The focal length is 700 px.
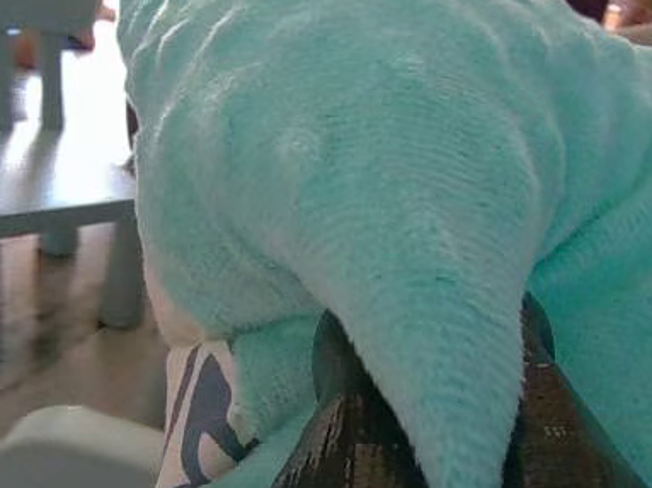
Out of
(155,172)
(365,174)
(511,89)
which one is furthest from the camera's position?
(155,172)

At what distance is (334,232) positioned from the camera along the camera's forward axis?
7.7 centimetres

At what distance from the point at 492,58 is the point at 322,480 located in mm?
73

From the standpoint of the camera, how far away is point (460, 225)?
0.244 feet

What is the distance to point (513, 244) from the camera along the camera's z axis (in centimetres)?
7.8

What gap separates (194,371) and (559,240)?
0.069 m

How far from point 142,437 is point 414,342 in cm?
31.3

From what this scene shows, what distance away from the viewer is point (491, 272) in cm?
7.1

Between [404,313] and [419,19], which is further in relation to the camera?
[419,19]

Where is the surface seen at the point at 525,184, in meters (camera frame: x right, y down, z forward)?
(0.025, -0.008, 0.087)

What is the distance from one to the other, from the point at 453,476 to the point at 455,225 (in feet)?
0.089

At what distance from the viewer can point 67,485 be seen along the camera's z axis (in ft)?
1.148

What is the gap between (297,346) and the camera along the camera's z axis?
0.108 meters

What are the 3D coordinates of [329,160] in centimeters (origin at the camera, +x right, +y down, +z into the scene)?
(0.1, -1.0, 8.5)

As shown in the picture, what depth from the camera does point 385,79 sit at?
9.3 cm

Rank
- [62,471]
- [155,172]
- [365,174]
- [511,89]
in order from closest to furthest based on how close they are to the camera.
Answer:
[365,174] < [511,89] < [155,172] < [62,471]

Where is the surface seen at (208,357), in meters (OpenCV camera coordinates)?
(-0.021, 0.021, 0.125)

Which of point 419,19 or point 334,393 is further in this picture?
point 419,19

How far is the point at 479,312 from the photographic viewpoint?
6.6 cm

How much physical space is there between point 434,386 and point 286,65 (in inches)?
2.40

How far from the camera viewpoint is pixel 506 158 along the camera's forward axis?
87mm

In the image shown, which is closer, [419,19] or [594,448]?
[594,448]
